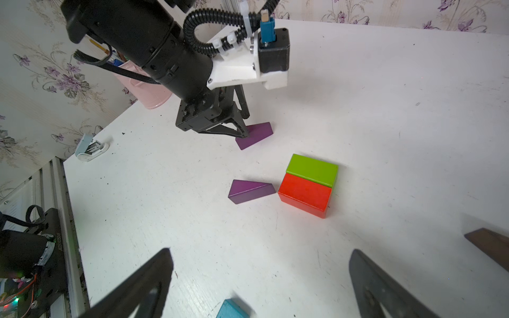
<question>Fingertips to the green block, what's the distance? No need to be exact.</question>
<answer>0.16 metres</answer>
